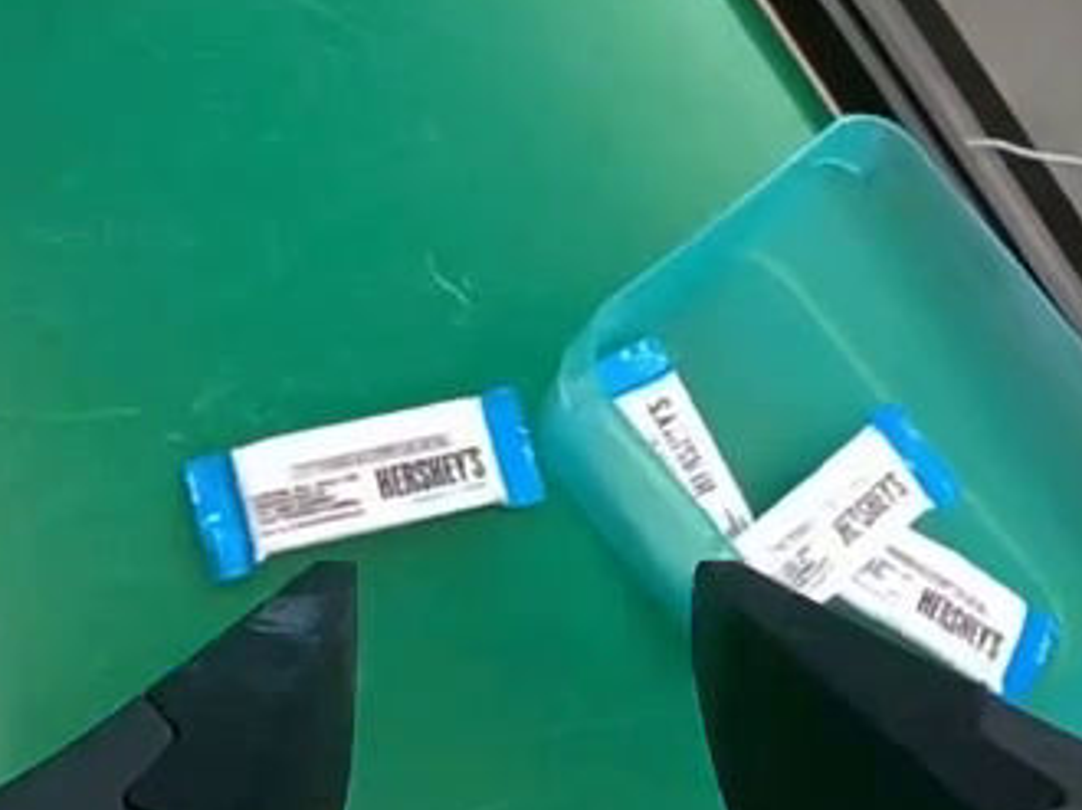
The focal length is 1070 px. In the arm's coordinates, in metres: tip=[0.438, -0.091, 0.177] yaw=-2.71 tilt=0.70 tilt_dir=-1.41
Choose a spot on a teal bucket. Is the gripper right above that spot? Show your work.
Teal bucket: pixel (949, 444)
Going straight down, the gripper lands at: (343, 724)
Error right in the image ≈ 0.189 m
Error up in the image ≈ 0.088 m
Image right, in the arm's axes = (cos(yaw), sin(yaw)) = (cos(-2.71), sin(-2.71)) = (-0.908, -0.418)
Image up, in the arm's axes = (-sin(yaw), cos(yaw)) = (0.418, -0.908)
Move = error right × image right + error up × image up = 0.189 × (-0.908, -0.418) + 0.088 × (0.418, -0.908) = (-0.135, -0.159) m
Goal = tip + move = (0.438, -0.091) + (-0.135, -0.159) = (0.303, -0.250) m
Length of the move = √((-0.135)² + (-0.159)²) = 0.209 m
Lined up (within 0.02 m)? 0.209 ≥ 0.02, so no
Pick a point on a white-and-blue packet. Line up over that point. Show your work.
White-and-blue packet: pixel (365, 480)
Going straight down, the gripper lands at: (343, 724)
Error right in the image ≈ 0.003 m
Error up in the image ≈ 0.062 m
Image right, in the arm's axes = (cos(yaw), sin(yaw)) = (cos(-2.71), sin(-2.71)) = (-0.908, -0.418)
Image up, in the arm's axes = (-sin(yaw), cos(yaw)) = (0.418, -0.908)
Move = error right × image right + error up × image up = 0.003 × (-0.908, -0.418) + 0.062 × (0.418, -0.908) = (0.023, -0.058) m
Goal = tip + move = (0.438, -0.091) + (0.023, -0.058) = (0.461, -0.149) m
Length of the move = √(0.023² + (-0.058)²) = 0.062 m
Lined up before the move (within 0.02 m)? 0.062 ≥ 0.02, so no
